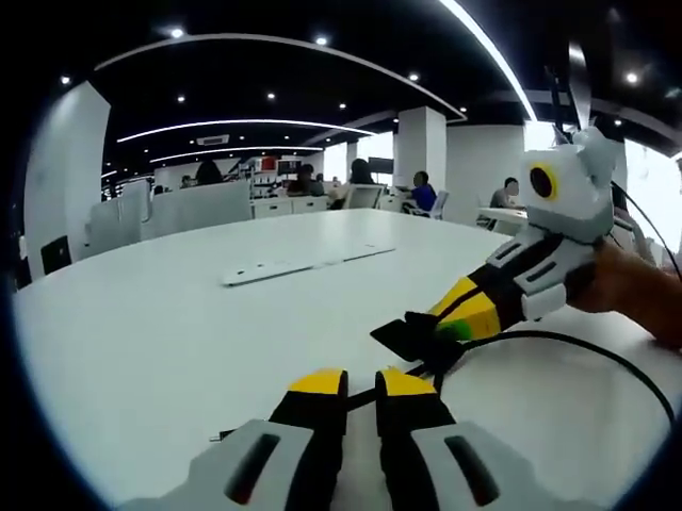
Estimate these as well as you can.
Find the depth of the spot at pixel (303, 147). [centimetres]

about 595.4 centimetres

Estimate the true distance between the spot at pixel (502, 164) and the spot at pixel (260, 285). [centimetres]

about 527.3 centimetres

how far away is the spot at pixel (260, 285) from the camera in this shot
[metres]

about 0.261 metres

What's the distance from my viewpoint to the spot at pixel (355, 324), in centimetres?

about 19.1 centimetres

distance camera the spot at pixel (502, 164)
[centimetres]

about 378.2 centimetres

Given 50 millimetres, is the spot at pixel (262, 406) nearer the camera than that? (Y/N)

N

